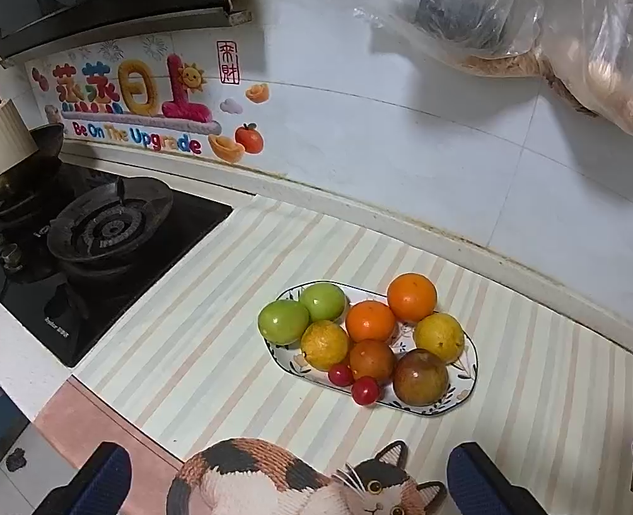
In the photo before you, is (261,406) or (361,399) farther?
(261,406)

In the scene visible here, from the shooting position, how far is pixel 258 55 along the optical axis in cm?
56.3

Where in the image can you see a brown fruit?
(420, 377)

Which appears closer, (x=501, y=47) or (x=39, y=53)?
(x=501, y=47)

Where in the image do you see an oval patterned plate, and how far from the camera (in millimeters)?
(463,392), 422 millimeters

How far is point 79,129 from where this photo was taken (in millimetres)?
900

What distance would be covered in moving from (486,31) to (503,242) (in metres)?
0.341

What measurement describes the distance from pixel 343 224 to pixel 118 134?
0.607m

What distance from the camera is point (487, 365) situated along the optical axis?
1.571 feet

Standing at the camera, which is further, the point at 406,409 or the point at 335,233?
the point at 335,233

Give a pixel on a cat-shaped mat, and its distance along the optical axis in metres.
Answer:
(302, 497), 0.349 metres

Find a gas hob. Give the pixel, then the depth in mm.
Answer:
(94,255), 551 mm

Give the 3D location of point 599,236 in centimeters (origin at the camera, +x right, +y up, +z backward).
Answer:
(41.4, 5.2, -46.1)

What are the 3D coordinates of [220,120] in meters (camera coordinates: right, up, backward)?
(-0.174, 0.265, -0.687)

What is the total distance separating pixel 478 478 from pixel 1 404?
1.485m

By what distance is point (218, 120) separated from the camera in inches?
27.13

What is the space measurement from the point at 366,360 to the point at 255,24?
515 millimetres

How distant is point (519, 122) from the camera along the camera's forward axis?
0.442 metres

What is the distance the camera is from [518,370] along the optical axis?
47.4 cm

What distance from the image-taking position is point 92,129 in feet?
2.874

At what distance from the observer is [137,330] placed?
0.504m
